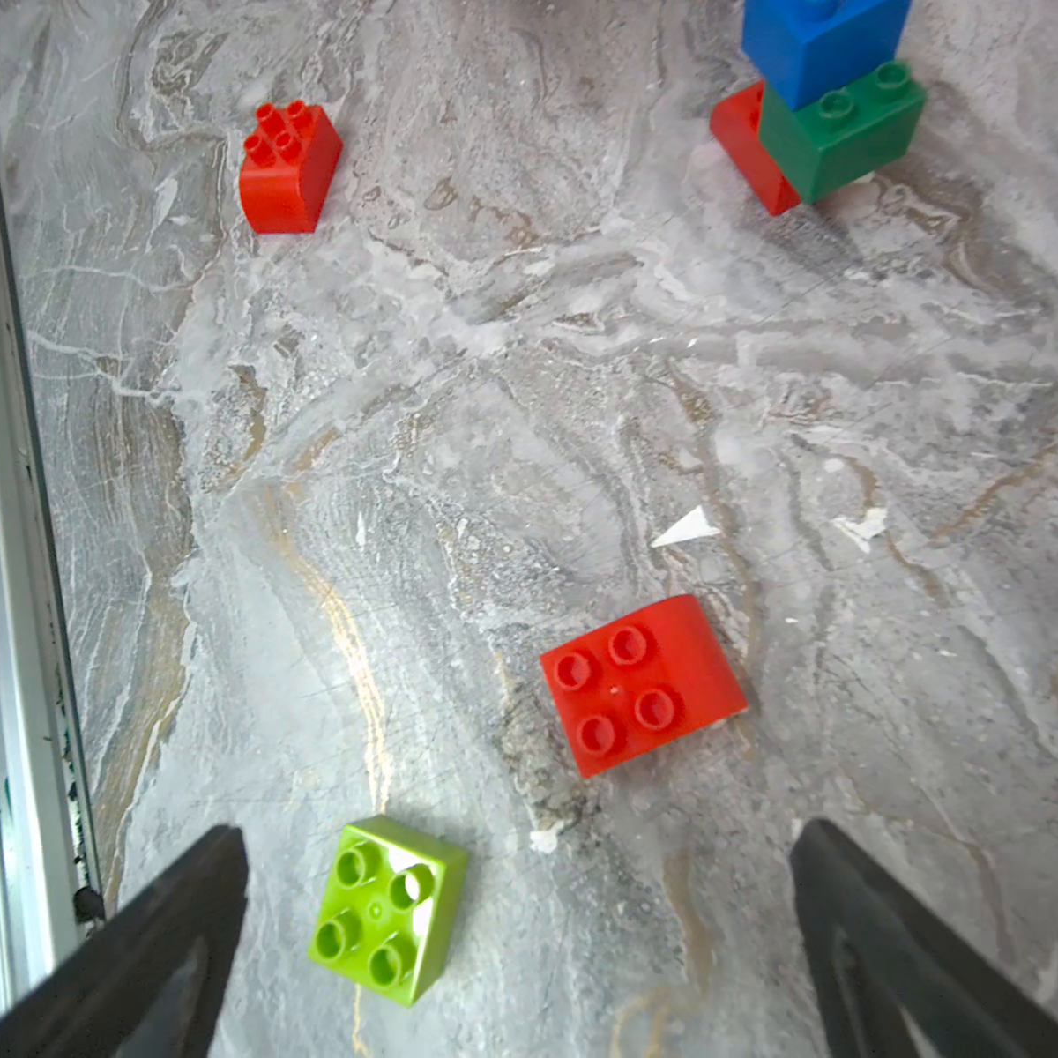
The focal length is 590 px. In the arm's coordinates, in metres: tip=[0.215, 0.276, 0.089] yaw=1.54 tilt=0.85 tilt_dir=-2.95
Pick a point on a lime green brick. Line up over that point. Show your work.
Lime green brick: pixel (396, 872)
Going straight down, the gripper lands at: (595, 816)
Gap right in the picture ≈ -0.052 m
Gap up in the picture ≈ -0.013 m
Picture right, in the arm's axes = (cos(yaw), sin(yaw)) = (cos(1.54), sin(1.54)) = (0.031, 1.000)
Picture up, in the arm's axes = (-sin(yaw), cos(yaw)) = (-1.000, 0.031)
Move = gap right × picture right + gap up × picture up = -0.052 × (0.031, 1.000) + (-0.013) × (-1.000, 0.031) = (0.011, -0.052) m
Target = tip + move = (0.215, 0.276) + (0.011, -0.052) = (0.226, 0.224) m
Length of the move = √(0.011² + (-0.052)²) = 0.053 m
Lined up before the move (within 0.02 m)? 0.053 ≥ 0.02, so no
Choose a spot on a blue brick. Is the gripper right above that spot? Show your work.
Blue brick: pixel (814, 46)
Going straight down, the gripper lands at: (595, 816)
Gap right in the picture ≈ 0.074 m
Gap up in the picture ≈ 0.183 m
Picture right, in the arm's axes = (cos(yaw), sin(yaw)) = (cos(1.54), sin(1.54)) = (0.031, 1.000)
Picture up, in the arm's axes = (-sin(yaw), cos(yaw)) = (-1.000, 0.031)
Move = gap right × picture right + gap up × picture up = 0.074 × (0.031, 1.000) + 0.183 × (-1.000, 0.031) = (-0.181, 0.080) m
Target = tip + move = (0.215, 0.276) + (-0.181, 0.080) = (0.034, 0.356) m
Length of the move = √((-0.181)² + 0.080²) = 0.198 m
Lined up (within 0.02 m)? 0.198 ≥ 0.02, so no
